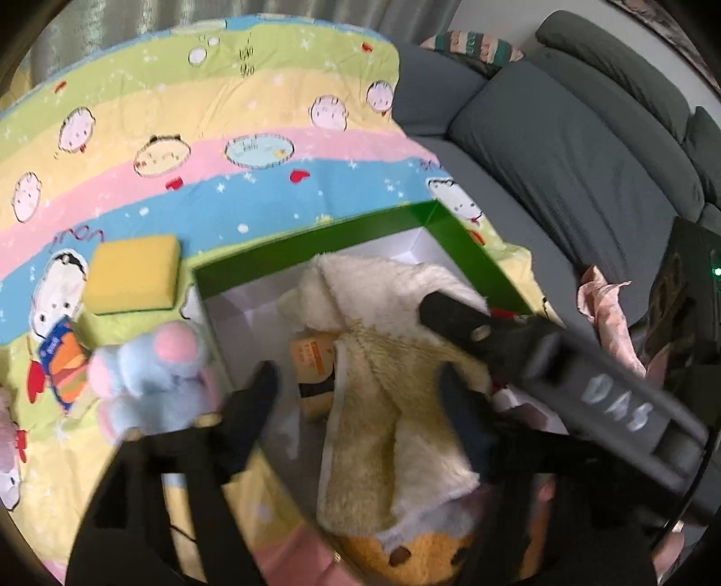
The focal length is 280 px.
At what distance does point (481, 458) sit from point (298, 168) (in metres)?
0.353

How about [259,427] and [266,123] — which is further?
[266,123]

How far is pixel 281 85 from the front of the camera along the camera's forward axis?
0.349 m

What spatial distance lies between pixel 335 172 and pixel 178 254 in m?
0.229

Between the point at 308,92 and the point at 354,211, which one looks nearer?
the point at 354,211

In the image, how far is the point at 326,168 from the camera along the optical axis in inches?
13.34

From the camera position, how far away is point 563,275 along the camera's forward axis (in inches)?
17.08

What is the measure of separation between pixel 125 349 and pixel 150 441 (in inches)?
3.22

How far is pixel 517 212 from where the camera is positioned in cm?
50.6

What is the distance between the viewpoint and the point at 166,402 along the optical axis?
111 mm

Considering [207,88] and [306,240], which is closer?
[306,240]

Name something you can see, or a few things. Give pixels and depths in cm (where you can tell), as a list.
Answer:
- orange plush (419, 550)
- rainbow cartoon blanket (225, 113): 33.2 cm
- green box (314, 249)
- pink cloth (604, 298)
- yellow sponge (133, 280): 16.5 cm
- cream fluffy towel (383, 316): 14.6 cm

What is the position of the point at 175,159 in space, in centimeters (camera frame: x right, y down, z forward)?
(-26.1, -19.1, 28.9)

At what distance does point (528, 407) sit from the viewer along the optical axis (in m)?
0.182

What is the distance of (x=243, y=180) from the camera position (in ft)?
0.952

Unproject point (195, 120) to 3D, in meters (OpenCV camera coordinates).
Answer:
(-0.260, -0.275, 0.311)

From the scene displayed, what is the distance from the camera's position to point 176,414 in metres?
0.109

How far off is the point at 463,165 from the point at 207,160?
517mm
